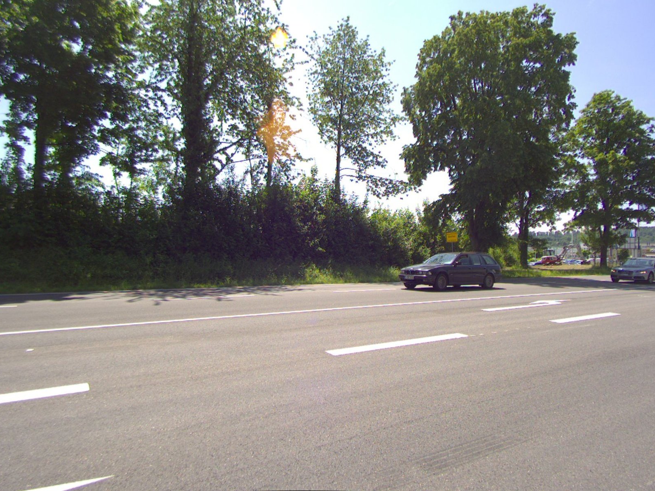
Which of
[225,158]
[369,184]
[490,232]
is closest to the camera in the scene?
[225,158]

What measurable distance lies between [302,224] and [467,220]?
14.0 metres

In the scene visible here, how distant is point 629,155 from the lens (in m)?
41.1

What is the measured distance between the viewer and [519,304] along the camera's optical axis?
1089cm

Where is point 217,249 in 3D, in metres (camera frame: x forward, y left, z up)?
(20.53, 5.66, -0.21)

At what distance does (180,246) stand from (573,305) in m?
16.4

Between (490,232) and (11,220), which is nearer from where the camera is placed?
(11,220)

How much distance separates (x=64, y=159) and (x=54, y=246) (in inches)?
180

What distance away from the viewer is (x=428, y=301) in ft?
36.5

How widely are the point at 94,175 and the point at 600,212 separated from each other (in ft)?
148

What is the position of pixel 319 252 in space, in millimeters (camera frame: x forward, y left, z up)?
(24649, 531, -418)

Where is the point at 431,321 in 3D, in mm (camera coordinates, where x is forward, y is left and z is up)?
(8247, -2088, -1477)

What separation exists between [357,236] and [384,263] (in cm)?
262

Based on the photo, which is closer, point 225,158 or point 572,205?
point 225,158

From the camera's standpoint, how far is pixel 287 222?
23309mm

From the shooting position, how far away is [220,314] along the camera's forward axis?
7.98 m

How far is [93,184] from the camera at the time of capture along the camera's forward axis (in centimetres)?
1871

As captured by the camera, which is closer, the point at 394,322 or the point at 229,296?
the point at 394,322

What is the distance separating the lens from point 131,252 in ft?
59.1

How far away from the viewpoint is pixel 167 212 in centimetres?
1986

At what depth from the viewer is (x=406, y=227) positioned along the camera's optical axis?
31768 millimetres

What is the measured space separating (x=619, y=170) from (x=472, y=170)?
32.8 m

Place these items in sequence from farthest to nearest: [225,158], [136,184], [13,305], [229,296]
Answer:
[225,158]
[136,184]
[229,296]
[13,305]
